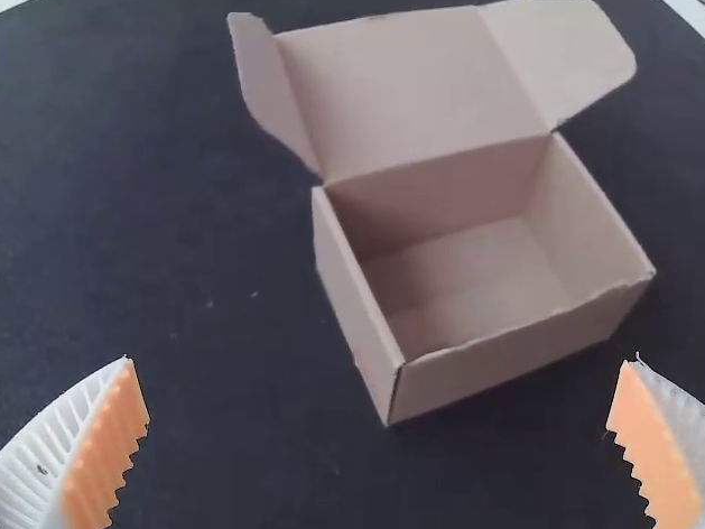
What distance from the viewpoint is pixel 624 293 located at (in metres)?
0.34

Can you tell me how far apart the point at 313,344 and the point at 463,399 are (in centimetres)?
10.4

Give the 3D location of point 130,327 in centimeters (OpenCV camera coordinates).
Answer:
(-15.6, 4.4, 40.6)

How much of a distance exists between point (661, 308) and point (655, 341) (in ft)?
0.10

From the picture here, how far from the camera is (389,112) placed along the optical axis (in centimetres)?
38.7

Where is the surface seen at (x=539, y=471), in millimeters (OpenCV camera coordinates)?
(117, 130, 356)

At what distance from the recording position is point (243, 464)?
35.5 cm

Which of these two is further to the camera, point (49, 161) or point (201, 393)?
point (49, 161)

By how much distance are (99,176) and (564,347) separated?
395mm

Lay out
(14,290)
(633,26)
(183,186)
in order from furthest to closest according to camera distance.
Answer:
1. (633,26)
2. (183,186)
3. (14,290)

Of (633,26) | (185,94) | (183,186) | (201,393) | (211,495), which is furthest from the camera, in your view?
(633,26)

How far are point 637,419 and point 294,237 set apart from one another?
0.36 metres

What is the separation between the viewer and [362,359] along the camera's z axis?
0.37 m

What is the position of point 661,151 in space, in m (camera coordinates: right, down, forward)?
(0.301, -0.112, 0.530)

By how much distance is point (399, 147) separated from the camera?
37.9cm

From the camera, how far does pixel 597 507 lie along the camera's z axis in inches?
13.38

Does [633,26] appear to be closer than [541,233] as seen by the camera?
No

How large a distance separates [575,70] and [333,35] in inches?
6.73

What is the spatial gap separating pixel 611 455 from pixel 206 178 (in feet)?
1.22

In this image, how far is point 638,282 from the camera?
13.12 inches

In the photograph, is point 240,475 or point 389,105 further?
point 389,105

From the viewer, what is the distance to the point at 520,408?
0.38 metres

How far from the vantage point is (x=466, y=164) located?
0.40m
